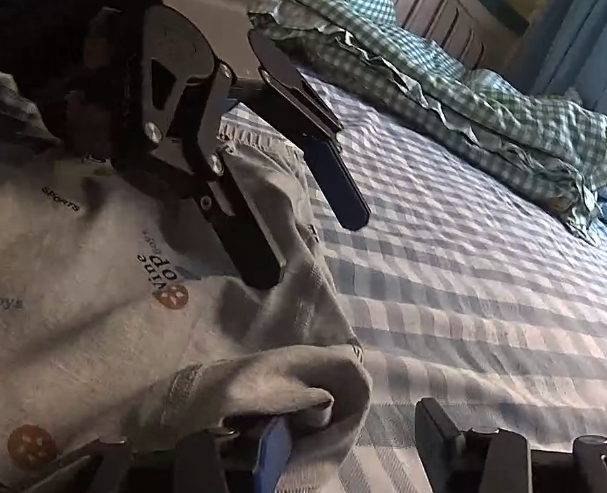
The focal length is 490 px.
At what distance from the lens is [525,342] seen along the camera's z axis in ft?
1.181

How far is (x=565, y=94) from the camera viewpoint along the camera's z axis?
4.185 ft

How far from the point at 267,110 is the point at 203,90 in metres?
0.062

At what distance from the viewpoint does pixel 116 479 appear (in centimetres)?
7.2

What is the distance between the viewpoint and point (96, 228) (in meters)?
0.236

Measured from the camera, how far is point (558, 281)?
518 mm

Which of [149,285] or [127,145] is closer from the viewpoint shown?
[127,145]

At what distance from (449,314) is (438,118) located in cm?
55.4

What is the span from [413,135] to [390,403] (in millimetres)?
621

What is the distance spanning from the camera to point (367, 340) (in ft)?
0.930

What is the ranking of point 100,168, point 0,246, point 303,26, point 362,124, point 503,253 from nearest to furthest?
point 0,246, point 100,168, point 503,253, point 362,124, point 303,26

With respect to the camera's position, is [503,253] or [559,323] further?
[503,253]

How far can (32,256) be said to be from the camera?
20.7 cm

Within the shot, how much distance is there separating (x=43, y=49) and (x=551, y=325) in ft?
1.492

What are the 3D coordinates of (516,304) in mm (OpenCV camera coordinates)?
(189, 51, 411)

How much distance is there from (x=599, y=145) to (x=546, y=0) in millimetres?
946

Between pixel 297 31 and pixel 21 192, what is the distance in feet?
2.487

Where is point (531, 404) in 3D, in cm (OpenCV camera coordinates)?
(14.8, 10.2, 28.6)

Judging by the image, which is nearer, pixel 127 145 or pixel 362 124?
pixel 127 145

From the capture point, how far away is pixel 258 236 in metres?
0.171

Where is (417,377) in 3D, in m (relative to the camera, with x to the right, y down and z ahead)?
(0.063, 0.072, 0.262)

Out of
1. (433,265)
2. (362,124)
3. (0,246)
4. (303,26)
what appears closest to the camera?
(0,246)

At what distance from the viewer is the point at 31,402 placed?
150 mm
